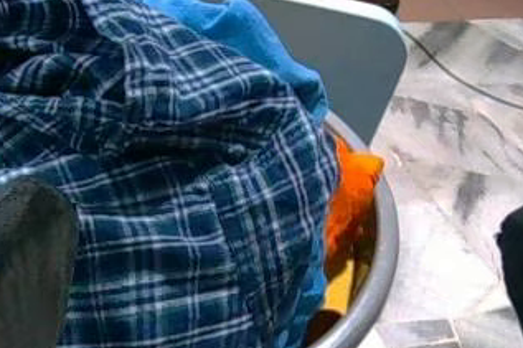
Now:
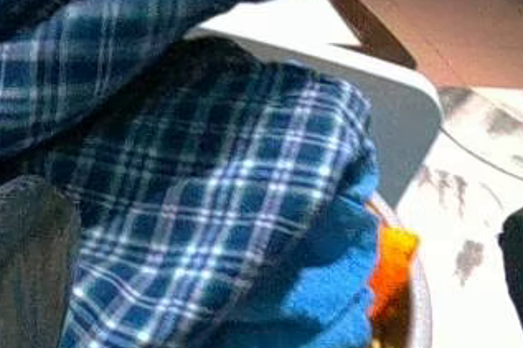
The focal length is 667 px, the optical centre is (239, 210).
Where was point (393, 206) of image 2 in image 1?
[365, 136]
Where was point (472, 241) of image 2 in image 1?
[473, 173]
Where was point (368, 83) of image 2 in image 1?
[334, 19]
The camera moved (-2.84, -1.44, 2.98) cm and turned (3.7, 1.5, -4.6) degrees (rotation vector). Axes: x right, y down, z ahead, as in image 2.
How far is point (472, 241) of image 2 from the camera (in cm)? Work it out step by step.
Same point in image 1: (473, 173)
Lens distortion: small
With the camera's turn undone = (473, 173) rotated by (-3.7, -1.5, 4.6) degrees = (454, 234)
Disparity in x = 454 - 472 = -18 px
Pixels from centre = 454 - 239 = 215 px
Depth = (focal length × move right - pixels from centre × move ahead) / disparity = (667 × (-2.84) - 215 × 2.98) / (-18) = (-1894.28 - 640.7) / (-18) = -2534.98 / (-18) = 140.8 cm
